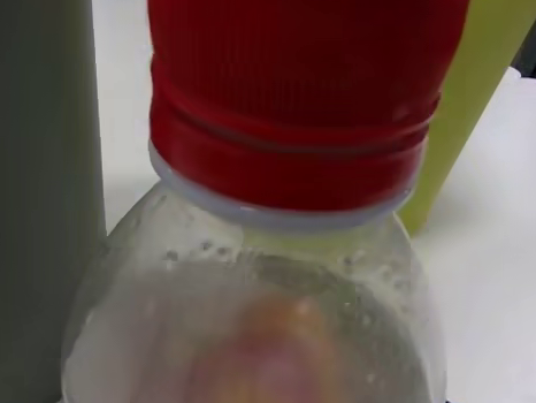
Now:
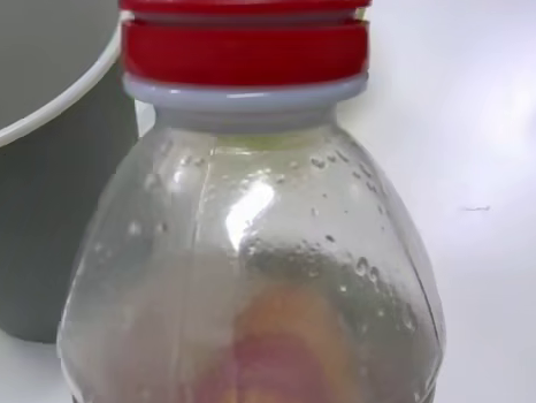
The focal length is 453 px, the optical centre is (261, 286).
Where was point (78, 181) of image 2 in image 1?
out of view
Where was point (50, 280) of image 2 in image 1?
out of view
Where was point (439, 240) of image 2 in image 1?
out of view
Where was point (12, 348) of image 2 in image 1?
out of view
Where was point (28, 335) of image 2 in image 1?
out of view
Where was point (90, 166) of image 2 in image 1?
out of view
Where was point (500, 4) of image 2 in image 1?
out of view
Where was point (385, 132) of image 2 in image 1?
[503, 259]
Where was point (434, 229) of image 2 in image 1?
out of view
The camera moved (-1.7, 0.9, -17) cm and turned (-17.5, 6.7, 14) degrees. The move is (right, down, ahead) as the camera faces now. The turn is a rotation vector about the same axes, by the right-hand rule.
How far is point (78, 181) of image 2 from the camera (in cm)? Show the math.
In image 1: out of view, so can't triangulate
Estimated depth ≈ 23.5 cm
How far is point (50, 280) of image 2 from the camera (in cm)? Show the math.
In image 1: out of view, so can't triangulate
Estimated depth ≈ 29.0 cm
